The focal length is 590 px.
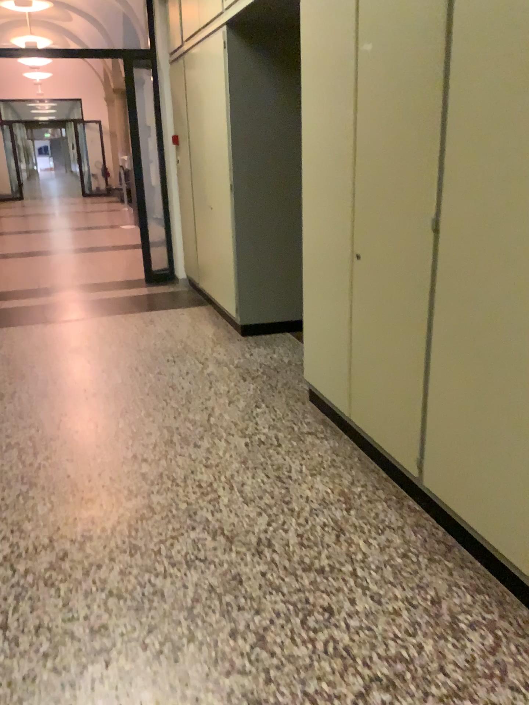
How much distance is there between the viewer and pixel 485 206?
175 cm

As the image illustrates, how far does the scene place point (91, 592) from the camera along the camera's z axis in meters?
2.02

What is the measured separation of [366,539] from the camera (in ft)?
7.34

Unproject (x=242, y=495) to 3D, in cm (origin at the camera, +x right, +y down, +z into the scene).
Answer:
(-9, 65, 255)

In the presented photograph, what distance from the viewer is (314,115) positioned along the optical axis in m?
2.77

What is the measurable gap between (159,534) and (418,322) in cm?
129

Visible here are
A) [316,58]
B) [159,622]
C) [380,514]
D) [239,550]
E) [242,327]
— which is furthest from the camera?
[242,327]

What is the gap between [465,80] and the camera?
1.76 m

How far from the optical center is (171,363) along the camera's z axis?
411 centimetres

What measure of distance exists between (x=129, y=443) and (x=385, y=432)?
132 cm

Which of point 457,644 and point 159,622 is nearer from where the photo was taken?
point 457,644

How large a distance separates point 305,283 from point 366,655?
188 centimetres

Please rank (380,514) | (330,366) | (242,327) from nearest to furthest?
(380,514)
(330,366)
(242,327)

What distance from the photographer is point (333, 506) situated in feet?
8.03

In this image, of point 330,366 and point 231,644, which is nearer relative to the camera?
point 231,644

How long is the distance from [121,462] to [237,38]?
2920 mm

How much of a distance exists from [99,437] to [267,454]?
911 mm

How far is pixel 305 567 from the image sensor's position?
211 cm

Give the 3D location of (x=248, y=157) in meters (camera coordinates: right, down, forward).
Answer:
(-0.11, -1.35, 4.25)

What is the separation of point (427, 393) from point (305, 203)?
4.08ft

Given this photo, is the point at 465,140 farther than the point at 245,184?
No

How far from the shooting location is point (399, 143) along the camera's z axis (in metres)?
2.13

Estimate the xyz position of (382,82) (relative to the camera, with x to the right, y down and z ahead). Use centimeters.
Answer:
(44, -97, 219)
